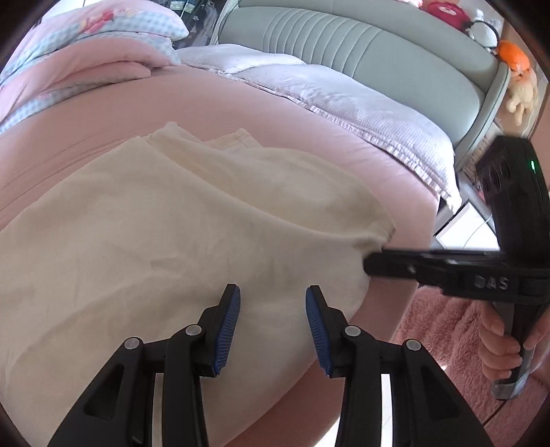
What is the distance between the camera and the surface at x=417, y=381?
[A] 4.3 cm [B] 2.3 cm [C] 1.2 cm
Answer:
A
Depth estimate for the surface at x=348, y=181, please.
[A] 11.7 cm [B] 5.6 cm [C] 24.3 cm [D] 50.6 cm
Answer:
C
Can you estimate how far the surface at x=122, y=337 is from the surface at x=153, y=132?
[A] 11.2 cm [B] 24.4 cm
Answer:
B
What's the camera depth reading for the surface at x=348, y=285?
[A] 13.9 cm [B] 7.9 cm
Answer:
A
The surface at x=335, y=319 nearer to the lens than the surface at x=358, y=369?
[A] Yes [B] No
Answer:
B
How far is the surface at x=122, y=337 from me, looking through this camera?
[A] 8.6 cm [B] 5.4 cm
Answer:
A
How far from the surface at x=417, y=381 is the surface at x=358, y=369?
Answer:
2.2 cm
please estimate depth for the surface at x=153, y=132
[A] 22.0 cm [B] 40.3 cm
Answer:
A
